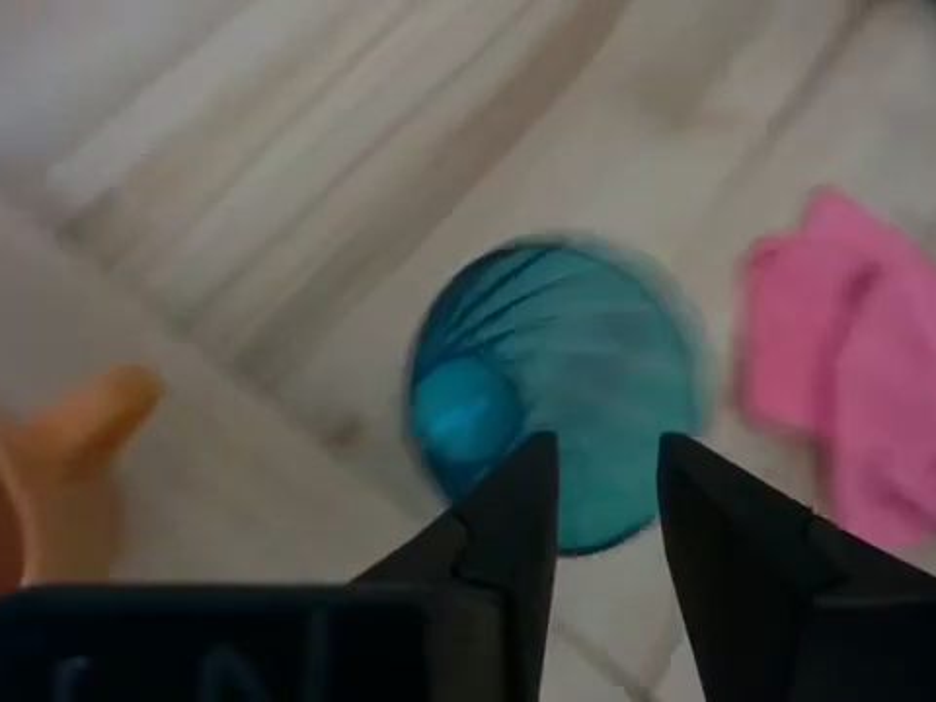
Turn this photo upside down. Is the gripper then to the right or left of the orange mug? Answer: Left
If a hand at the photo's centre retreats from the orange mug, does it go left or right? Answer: Right
